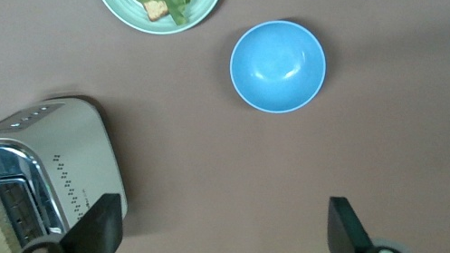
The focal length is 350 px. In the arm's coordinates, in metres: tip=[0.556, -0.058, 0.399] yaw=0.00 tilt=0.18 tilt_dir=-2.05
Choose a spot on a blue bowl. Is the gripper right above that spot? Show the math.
Blue bowl: pixel (278, 60)
Going straight down, the gripper lands at: (262, 60)
Gap right in the picture ~ 0.024 m
Gap up in the picture ~ -0.001 m
Picture right, in the arm's axes = (cos(yaw), sin(yaw)) = (cos(0.00), sin(0.00)) = (1.000, 0.000)
Picture up, in the arm's axes = (-sin(yaw), cos(yaw)) = (0.000, 1.000)
Move = gap right * picture right + gap up * picture up = 0.024 * (1.000, 0.000) + (-0.001) * (0.000, 1.000) = (0.024, -0.001) m
New position = tip + move = (0.556, -0.058) + (0.024, -0.001) = (0.580, -0.059) m
Length of the move = sqrt(0.024**2 + (-0.001)**2) = 0.024 m
Lined up (within 0.02 m)? 0.024 >= 0.02, so no
